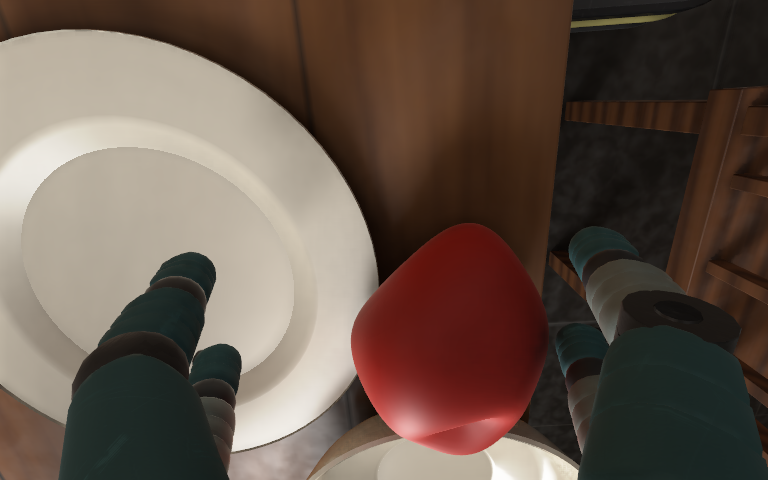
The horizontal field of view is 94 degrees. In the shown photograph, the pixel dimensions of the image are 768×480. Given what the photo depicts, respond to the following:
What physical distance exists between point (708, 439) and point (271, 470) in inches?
11.21

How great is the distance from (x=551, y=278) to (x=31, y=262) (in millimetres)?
1165

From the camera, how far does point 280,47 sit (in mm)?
160

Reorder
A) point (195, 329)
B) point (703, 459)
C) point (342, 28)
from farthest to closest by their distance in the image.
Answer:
point (342, 28)
point (195, 329)
point (703, 459)

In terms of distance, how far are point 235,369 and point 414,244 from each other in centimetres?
10.7

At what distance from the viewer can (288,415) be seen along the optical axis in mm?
219

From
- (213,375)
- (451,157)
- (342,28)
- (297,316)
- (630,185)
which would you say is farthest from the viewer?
(630,185)

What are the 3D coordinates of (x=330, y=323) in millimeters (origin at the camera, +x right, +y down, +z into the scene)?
(-29, 46, 196)

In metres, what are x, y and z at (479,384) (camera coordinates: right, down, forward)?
(0.032, 0.048, 0.119)

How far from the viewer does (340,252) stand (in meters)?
0.180

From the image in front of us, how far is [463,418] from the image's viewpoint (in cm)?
11.9

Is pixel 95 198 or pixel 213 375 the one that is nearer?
pixel 213 375

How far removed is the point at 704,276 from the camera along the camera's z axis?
0.549m

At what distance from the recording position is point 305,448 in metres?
0.250

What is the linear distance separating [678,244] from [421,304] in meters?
0.637

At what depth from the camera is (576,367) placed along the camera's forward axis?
0.364ft

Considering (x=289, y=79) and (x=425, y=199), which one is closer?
(x=289, y=79)

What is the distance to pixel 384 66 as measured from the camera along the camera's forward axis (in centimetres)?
16.3

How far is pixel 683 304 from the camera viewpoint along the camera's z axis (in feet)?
0.225

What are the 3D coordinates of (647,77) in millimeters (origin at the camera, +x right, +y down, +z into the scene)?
(667, -411, 904)

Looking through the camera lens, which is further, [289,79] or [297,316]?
[297,316]

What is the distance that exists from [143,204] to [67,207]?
3.9 cm

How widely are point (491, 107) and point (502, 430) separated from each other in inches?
5.59
